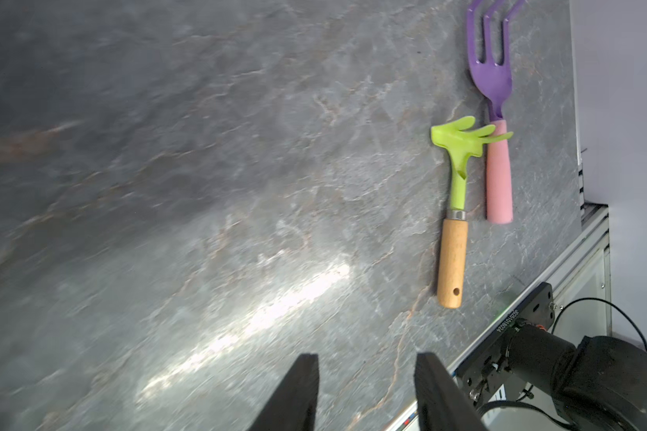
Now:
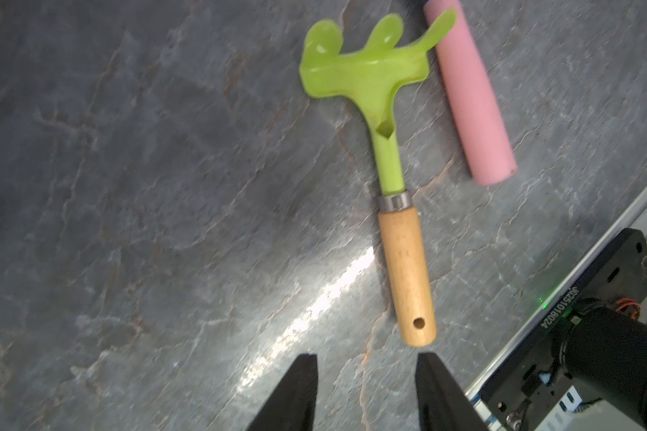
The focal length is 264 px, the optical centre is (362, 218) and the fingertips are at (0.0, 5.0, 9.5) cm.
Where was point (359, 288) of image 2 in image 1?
[419, 264]
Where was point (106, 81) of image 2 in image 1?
[351, 93]
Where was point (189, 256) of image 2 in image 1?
[349, 206]
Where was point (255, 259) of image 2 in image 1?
[378, 223]
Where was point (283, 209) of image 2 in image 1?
[400, 198]
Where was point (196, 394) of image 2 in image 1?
[316, 304]
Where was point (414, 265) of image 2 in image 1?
[461, 254]
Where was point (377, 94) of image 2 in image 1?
[459, 155]
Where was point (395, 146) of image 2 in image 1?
[464, 185]
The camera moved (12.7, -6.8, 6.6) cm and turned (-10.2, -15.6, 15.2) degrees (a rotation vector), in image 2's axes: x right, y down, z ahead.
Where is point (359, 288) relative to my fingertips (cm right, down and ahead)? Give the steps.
Same point in image 1: (419, 264)
Lens distortion: small
Without the rotation = (419, 264) rotated by (10.2, 15.6, -15.2) degrees = (504, 191)
Shift in x = 504 - 359 = 145 px
Pixels from centre = 504 - 362 = 142 px
Depth = (focal length * move right - pixels from centre * move ahead) / shift = (264 * 12.7 - 142 * 6.6) / 145 = (3352.8 - 937.2) / 145 = 2415.6 / 145 = 16.7 cm
Right of the camera: about -0.2 cm
Down from the camera: about 4.2 cm
From the fingertips = (right, down, depth) - fingertips = (-0.2, 4.2, 16.7) - (0.0, 5.0, 9.5) = (-0.2, -0.8, 7.2) cm
Would closing now pinch that exact spot? no
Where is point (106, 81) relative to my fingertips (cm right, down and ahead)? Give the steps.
Same point in image 1: (351, 93)
Lens distortion: small
Without the rotation = (351, 93) rotated by (10.2, 15.6, -15.2) degrees = (382, 27)
Shift in x = 382 - 106 = 276 px
Pixels from centre = 382 - 362 = 20 px
Depth = (focal length * move right - pixels from centre * move ahead) / shift = (264 * 12.7 - 20 * 6.6) / 276 = (3352.8 - 132) / 276 = 3220.8 / 276 = 11.7 cm
Right of the camera: about -11.4 cm
Down from the camera: about -5.7 cm
From the fingertips = (right, down, depth) - fingertips = (-11.4, -5.7, 11.7) - (0.0, 5.0, 9.5) = (-11.4, -10.7, 2.2) cm
Would closing now pinch that exact spot? no
